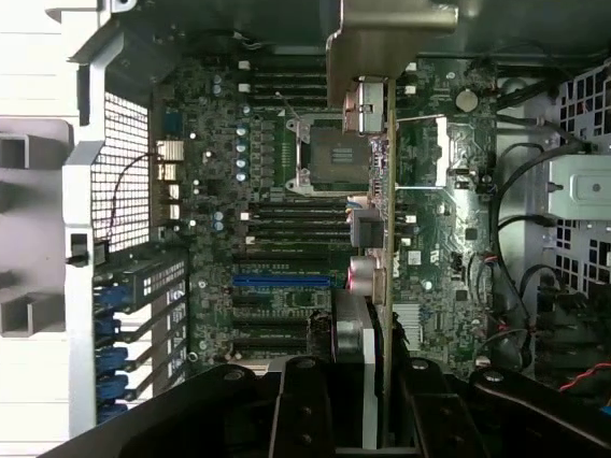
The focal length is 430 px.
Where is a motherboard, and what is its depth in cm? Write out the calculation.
Position in the image: (270, 173)
Edges: (171, 210), (486, 216)
Apparent span = sqrt((486 - 171)^2 + (216 - 210)^2) = 315 px
True span ≈ 28.9 cm
Depth = focal length * true span / apparent span = 430 * 28.9 / 315 = 39.5 cm
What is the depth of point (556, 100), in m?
0.40
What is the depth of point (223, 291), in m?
0.40
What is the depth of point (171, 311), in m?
0.36
